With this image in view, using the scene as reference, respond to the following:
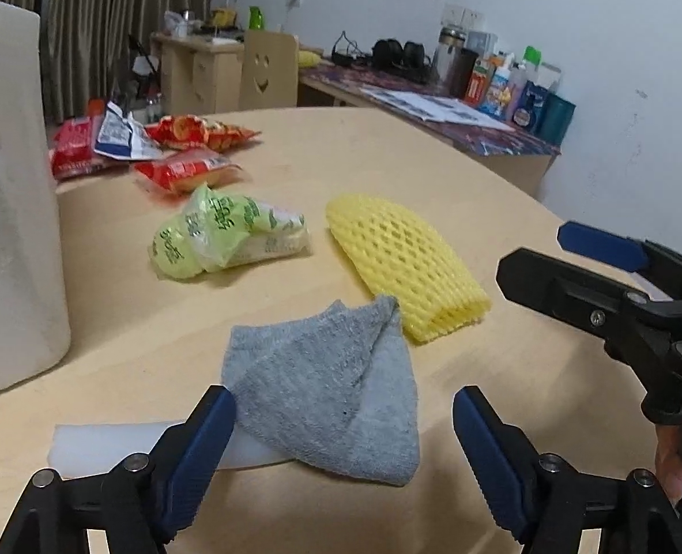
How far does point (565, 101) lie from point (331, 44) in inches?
44.61

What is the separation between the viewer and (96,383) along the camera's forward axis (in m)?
0.13

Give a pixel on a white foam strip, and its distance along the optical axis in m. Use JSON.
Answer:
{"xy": [110, 445], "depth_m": 0.102}

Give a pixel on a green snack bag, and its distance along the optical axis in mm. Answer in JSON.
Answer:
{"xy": [225, 235], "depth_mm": 176}

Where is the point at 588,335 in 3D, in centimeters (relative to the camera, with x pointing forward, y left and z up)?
(21.8, -18.7, -4.2)

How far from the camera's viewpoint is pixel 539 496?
0.193 feet

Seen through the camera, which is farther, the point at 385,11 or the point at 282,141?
the point at 385,11

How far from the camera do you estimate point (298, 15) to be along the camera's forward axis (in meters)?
1.54

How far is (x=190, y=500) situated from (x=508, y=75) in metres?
1.10

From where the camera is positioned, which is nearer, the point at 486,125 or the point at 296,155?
the point at 296,155

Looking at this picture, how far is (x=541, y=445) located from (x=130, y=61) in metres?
3.16

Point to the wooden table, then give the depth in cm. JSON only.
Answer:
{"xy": [317, 552], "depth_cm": 9.8}

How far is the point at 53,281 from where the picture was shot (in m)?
0.12

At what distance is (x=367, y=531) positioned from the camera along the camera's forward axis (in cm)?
10.6

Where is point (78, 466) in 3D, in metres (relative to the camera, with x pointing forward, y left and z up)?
(0.093, 0.101, -0.071)

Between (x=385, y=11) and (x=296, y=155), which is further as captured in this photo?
(x=385, y=11)

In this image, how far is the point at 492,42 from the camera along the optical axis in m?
0.86

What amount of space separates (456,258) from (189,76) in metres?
2.33

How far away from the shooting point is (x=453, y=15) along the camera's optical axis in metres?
0.93

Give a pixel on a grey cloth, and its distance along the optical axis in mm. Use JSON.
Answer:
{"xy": [335, 391], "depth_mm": 111}

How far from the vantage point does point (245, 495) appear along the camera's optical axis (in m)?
0.11

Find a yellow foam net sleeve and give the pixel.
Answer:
(398, 270)
